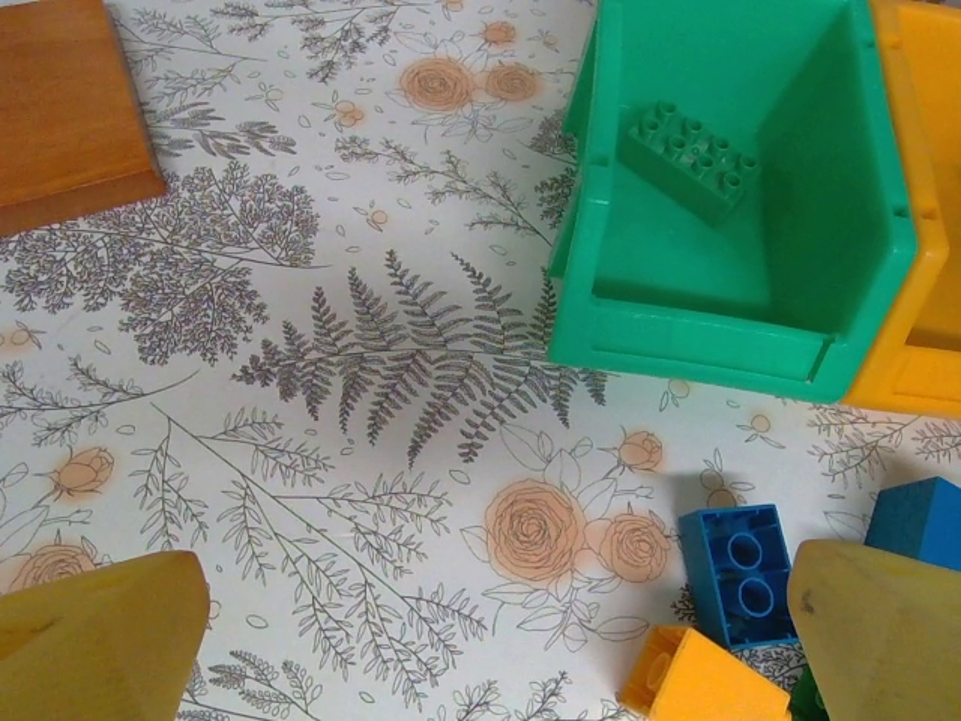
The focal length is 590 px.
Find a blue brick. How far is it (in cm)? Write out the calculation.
Location: (739, 571)
Opposite edges: (728, 507), (749, 647)
Size in the image = √((749 − 728)² + (647 − 507)²) = 142 px
Actual size ≈ 4.8 cm
Distance from the camera = focal length × actual size ÷ size in the image = 590 × 4.8 ÷ 142 = 19.9 cm
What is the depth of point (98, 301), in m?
0.250
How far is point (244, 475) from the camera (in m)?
0.228
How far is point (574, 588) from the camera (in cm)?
22.5
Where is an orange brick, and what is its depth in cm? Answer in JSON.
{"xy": [706, 684], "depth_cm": 18.7}
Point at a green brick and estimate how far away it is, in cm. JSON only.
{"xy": [691, 143], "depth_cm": 29.1}
